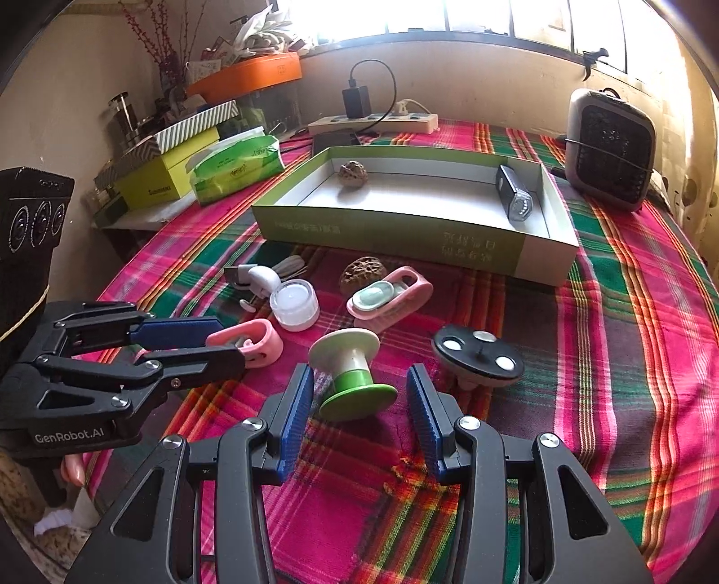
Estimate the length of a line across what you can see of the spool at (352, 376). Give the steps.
Physical span ≈ 3.9 cm
Opposite edges: (343, 330), (361, 418)
Span in pixels = √((361 − 343)² + (418 − 330)²) = 90 px
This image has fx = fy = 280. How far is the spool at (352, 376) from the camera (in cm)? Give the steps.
Distance from the camera = focal length × physical span / span in pixels = 280 × 3.9 / 90 = 12.1 cm
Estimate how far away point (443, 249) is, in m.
0.168
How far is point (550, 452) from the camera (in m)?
0.057
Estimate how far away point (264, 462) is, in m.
0.066
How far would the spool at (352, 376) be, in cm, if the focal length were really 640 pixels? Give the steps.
Distance from the camera = focal length × physical span / span in pixels = 640 × 3.9 / 90 = 27.7 cm
